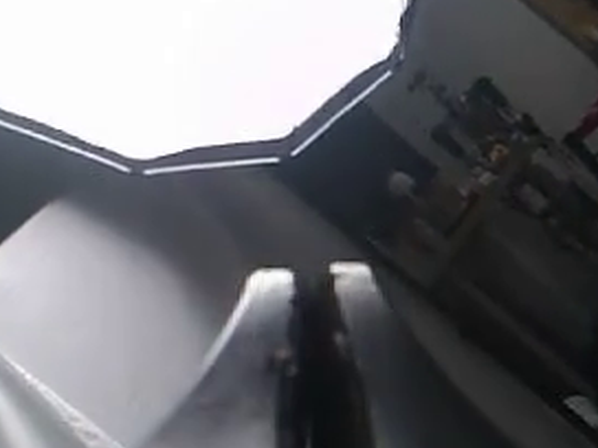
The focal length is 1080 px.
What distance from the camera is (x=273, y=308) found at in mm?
107

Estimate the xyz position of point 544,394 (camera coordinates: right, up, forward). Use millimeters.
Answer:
(393, -270, 1780)

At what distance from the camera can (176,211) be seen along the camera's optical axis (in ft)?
5.650

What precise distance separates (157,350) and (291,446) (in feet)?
4.856

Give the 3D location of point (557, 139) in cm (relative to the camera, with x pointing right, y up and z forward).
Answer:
(134.9, 44.2, 563.9)

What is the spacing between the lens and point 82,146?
1.720 metres

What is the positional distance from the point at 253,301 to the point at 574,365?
16.515ft

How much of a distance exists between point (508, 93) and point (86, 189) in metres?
4.376

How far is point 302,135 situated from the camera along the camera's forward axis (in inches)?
62.27

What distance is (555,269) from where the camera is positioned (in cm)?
522.5

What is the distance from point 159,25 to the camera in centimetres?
152.5

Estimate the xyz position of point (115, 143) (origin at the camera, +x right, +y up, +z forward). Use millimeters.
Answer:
(-296, 129, 1738)

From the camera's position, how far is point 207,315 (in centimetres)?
161.4

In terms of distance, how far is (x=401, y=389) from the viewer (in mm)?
91

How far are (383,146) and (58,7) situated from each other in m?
3.973

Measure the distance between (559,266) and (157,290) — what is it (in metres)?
3.914

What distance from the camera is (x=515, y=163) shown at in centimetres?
544.0

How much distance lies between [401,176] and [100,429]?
13.194 ft
